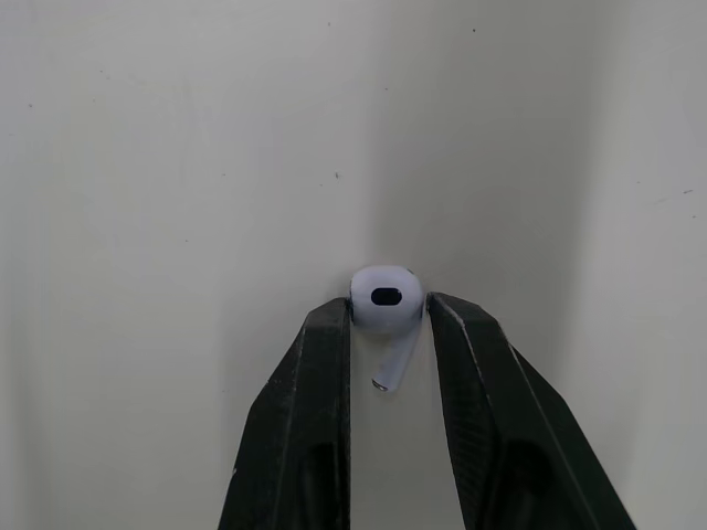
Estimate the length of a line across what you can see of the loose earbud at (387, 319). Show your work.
Real size ≈ 3.0 cm
Edges: (387, 266), (387, 391)
Size in the image = 391 - 266 = 125 px
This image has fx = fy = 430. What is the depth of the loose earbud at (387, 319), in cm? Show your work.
Depth = focal length * real size / size in the image = 430 * 3.0 / 125 = 10.3 cm
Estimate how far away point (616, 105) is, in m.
0.094
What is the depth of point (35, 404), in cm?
10.6
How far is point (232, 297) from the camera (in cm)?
10.0
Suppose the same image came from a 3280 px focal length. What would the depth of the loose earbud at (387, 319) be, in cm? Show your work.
Depth = focal length * real size / size in the image = 3280 * 3.0 / 125 = 78.7 cm
